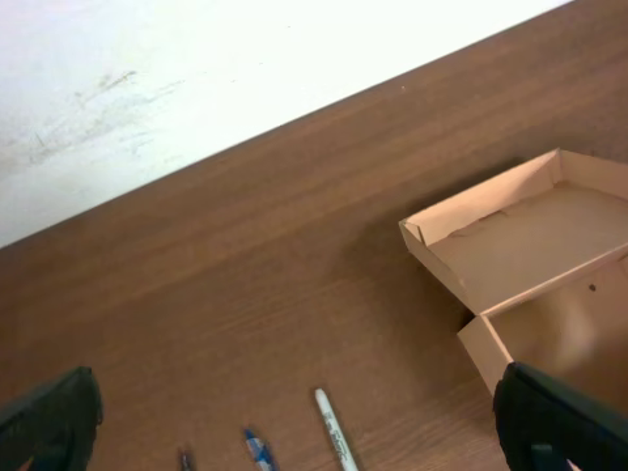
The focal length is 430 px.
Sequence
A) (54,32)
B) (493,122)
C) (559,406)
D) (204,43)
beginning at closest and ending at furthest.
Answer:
(559,406) < (54,32) < (204,43) < (493,122)

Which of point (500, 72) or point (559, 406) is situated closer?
point (559, 406)

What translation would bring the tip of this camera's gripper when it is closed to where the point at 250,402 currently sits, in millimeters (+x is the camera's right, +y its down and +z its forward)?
(-65, 145, 358)

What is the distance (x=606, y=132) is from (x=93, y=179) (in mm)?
628

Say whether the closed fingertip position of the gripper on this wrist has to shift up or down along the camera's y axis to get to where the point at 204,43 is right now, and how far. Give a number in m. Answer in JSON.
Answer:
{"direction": "up", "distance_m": 0.226}

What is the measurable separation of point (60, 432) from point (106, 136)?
46.3cm

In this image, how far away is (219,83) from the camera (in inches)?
18.57

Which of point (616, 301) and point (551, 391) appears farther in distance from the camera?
point (616, 301)

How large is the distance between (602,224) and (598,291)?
0.092 m

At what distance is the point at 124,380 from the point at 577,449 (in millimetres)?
503

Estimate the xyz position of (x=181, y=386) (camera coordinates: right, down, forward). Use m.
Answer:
(-0.149, 0.169, 0.469)

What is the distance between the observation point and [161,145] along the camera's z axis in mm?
522

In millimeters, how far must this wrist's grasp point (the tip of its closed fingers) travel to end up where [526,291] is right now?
318

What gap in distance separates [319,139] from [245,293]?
0.223 m

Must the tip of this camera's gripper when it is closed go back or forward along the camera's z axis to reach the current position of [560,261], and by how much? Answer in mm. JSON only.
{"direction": "forward", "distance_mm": 277}

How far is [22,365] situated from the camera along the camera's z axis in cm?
50.2

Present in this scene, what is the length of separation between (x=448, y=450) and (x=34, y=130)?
1.730 feet

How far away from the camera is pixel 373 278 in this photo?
0.485 meters

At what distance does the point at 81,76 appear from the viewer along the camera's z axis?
39.9cm

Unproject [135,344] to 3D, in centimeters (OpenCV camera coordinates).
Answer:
(-21.1, 12.9, 49.3)

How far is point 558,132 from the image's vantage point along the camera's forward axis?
20.48 inches

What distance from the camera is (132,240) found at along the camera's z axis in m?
0.544

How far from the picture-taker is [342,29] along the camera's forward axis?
1.563 ft

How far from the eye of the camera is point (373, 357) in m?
0.454

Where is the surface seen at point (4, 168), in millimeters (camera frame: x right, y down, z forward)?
(-341, -74, 455)

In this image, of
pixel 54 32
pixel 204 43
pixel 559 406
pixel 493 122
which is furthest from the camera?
pixel 493 122

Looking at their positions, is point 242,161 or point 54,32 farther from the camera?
point 242,161
